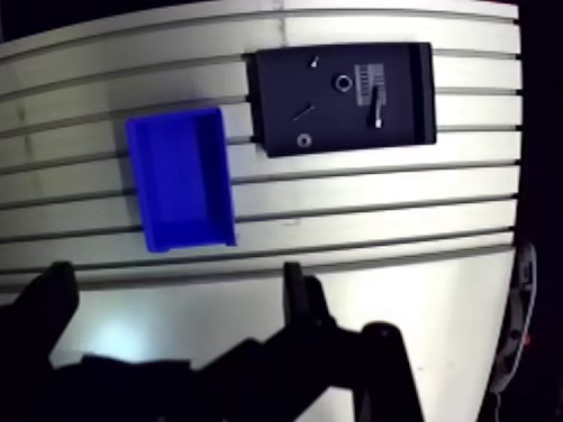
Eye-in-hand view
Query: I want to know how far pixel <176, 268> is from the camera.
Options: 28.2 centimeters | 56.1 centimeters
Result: 56.1 centimeters
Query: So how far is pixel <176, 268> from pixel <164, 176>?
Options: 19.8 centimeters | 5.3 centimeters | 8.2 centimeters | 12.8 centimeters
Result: 12.8 centimeters
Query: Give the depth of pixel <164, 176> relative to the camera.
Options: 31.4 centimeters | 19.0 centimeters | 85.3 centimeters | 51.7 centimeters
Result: 51.7 centimeters
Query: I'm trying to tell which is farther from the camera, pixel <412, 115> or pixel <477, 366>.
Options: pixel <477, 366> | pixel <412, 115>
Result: pixel <477, 366>
